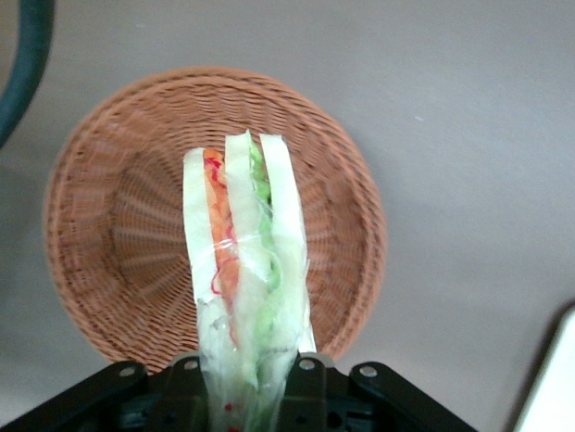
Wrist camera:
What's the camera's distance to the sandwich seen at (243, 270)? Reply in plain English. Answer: By my estimate, the sandwich seen at (243, 270) is 5.0 in from the camera.
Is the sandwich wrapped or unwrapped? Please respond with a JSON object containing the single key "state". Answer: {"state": "wrapped"}
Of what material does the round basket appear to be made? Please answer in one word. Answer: Wicker
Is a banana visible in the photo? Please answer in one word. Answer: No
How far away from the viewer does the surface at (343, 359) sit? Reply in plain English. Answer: Measured from the camera, the surface at (343, 359) is 14.8 in away.
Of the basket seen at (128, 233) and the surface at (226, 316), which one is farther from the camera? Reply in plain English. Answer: Seen from the camera, of the surface at (226, 316) and the basket seen at (128, 233) the further one is the basket seen at (128, 233).
